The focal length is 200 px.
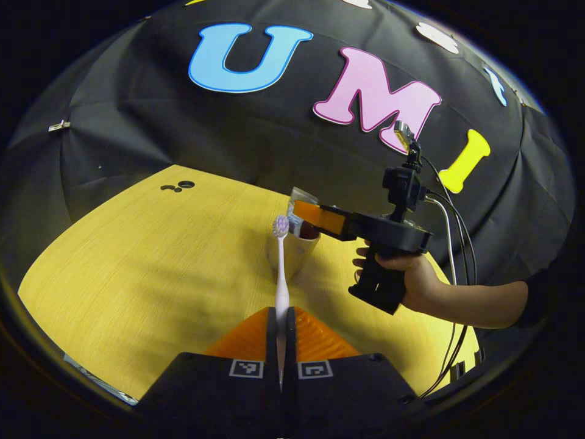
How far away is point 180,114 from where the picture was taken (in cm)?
44.6

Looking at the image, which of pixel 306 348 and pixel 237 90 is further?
pixel 237 90

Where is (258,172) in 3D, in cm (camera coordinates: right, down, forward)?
(-11.1, -17.8, 62.3)

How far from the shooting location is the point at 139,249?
278 mm

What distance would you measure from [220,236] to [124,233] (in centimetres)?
21.7

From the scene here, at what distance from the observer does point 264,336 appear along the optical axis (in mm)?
94

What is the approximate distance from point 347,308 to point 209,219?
381 millimetres

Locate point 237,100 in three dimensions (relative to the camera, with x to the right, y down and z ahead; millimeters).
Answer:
(-145, -375, 434)

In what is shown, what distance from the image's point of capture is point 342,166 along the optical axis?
578mm

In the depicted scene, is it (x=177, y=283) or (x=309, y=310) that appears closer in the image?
(x=177, y=283)

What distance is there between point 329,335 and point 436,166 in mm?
702

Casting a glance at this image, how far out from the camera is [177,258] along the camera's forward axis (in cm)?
30.2

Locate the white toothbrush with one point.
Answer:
[281,268]

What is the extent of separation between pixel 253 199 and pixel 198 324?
1.495ft

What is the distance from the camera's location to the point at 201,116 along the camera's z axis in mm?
463

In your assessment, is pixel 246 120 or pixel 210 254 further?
pixel 246 120

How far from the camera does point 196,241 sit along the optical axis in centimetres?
36.1

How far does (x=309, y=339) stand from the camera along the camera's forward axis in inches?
3.64
